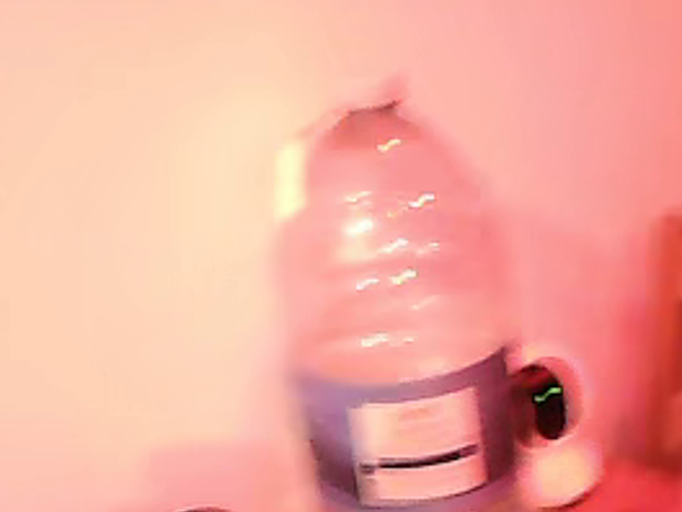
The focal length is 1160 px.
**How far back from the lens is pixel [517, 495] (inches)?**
31.1

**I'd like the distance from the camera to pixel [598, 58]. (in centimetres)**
96.8

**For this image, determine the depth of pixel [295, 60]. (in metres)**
0.760

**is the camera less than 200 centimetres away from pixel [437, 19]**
yes

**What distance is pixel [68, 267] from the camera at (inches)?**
26.6

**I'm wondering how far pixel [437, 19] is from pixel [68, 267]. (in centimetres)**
32.7

